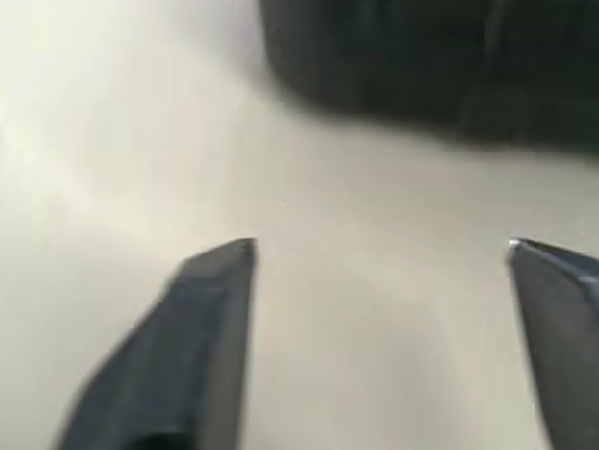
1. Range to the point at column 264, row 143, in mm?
161 millimeters
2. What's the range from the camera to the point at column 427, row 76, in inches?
6.0 inches
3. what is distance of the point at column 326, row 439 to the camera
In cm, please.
10.0 centimeters
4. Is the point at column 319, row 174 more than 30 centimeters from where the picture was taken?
nope
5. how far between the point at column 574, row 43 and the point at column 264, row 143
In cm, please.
7.9 centimeters
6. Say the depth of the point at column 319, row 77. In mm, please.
161 millimeters
